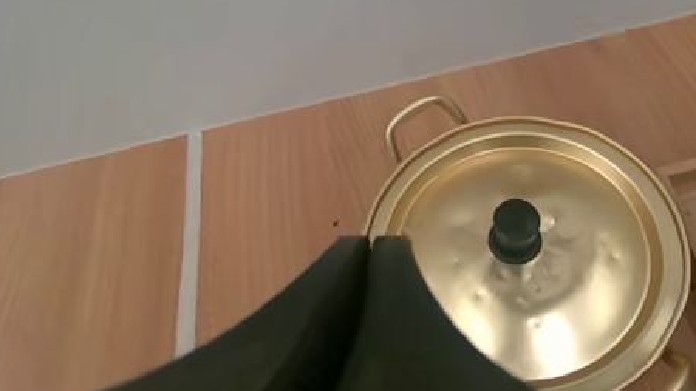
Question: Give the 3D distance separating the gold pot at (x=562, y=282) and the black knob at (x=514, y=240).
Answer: Approximately 3.4 centimetres.

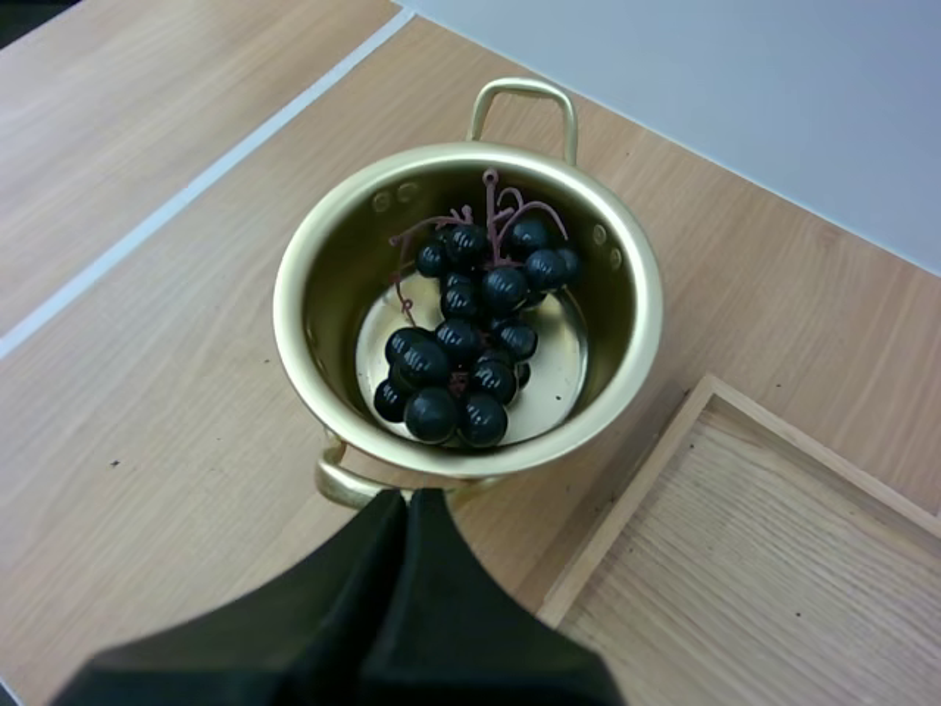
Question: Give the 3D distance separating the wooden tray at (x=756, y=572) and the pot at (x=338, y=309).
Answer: Approximately 23.1 centimetres.

